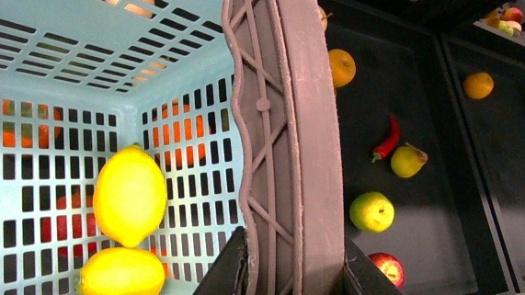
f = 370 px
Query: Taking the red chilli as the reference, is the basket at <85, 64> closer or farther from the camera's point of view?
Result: closer
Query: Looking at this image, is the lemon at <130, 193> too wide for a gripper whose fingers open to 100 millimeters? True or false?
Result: false
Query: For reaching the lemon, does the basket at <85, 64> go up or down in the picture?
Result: down
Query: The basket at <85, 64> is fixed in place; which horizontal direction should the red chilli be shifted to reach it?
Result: left
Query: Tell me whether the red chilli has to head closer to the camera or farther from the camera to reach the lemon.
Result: closer
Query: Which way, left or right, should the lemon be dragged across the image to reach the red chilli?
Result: right
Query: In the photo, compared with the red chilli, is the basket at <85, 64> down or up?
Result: up
